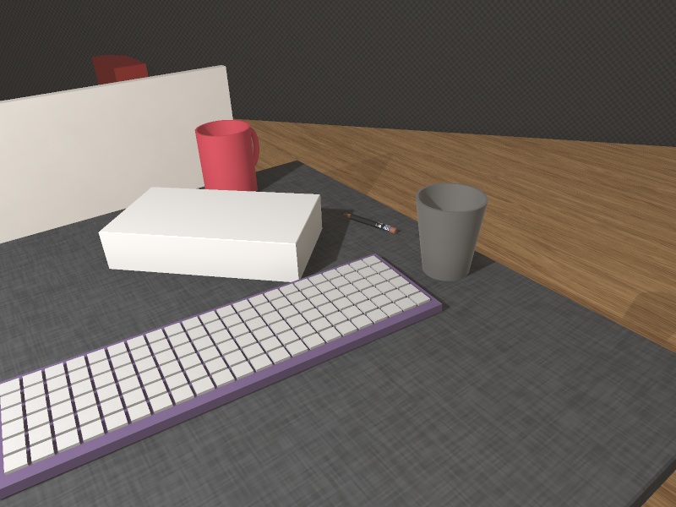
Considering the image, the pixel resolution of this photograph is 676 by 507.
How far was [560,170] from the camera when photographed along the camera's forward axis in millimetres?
2664

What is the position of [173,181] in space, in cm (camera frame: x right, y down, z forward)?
(-36.9, -16.2, 119.1)

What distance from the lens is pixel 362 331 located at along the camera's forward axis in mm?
542

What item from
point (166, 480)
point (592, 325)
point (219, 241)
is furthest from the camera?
point (219, 241)

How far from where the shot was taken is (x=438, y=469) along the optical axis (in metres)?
0.416

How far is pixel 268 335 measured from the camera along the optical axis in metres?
0.538

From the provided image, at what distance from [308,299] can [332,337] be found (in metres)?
0.076

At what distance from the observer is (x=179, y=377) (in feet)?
1.606

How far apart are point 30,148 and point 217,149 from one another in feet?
1.438

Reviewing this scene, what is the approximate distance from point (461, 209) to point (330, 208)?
0.237 metres

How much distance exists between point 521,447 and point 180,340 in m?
0.332

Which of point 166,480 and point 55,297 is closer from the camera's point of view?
point 166,480

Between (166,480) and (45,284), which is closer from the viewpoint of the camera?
(166,480)

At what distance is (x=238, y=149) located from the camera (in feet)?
2.687

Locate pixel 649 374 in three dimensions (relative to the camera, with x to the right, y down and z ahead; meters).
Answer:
(0.291, 0.113, 0.496)

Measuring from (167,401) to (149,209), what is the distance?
0.331 m

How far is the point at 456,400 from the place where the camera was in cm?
47.6

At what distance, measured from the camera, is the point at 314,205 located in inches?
27.85

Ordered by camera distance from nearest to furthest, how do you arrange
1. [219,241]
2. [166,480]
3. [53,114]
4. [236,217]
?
[166,480]
[219,241]
[236,217]
[53,114]

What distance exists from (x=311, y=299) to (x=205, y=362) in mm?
136

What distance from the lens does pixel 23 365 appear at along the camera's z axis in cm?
53.6

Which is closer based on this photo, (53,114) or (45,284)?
(45,284)

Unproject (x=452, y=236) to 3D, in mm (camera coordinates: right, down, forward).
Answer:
(129, -20, 599)
